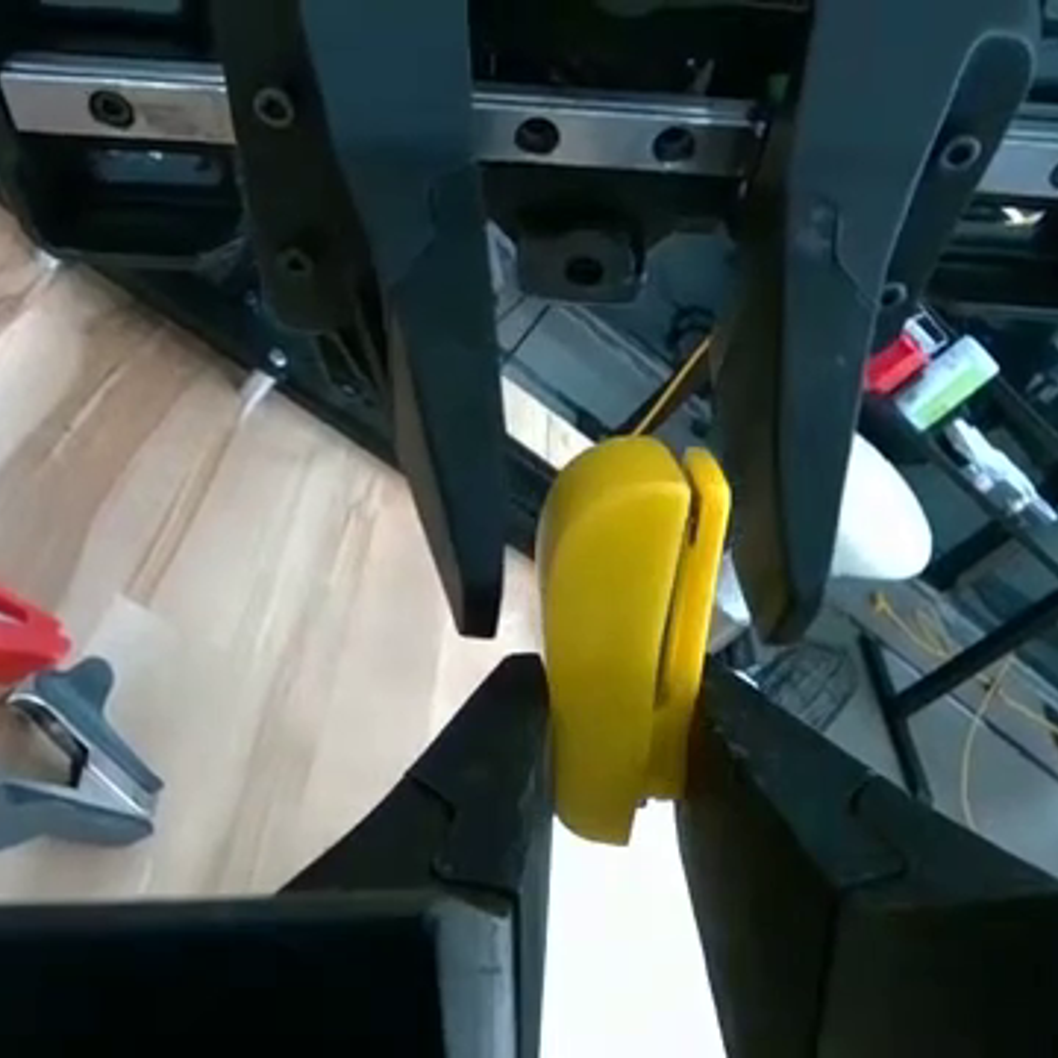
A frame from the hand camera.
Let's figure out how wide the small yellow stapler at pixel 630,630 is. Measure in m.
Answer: 0.016
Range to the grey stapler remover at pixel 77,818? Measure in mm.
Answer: 257
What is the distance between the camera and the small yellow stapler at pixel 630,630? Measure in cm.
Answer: 8.9
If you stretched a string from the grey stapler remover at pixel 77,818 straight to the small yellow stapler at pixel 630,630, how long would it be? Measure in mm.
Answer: 225
